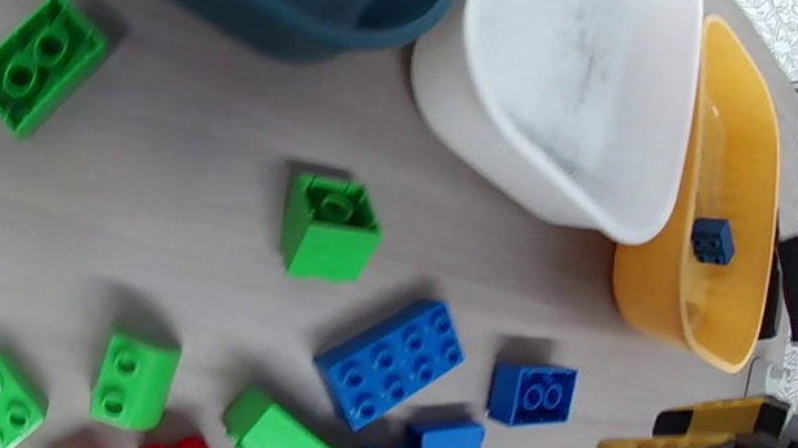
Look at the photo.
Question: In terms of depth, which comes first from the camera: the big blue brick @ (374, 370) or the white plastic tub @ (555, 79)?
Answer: That would be the big blue brick.

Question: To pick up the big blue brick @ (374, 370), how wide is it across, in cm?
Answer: roughly 3.5 cm

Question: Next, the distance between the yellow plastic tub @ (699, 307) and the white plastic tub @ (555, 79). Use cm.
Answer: approx 23.6 cm

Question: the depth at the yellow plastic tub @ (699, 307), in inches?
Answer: That's 14.7 in.

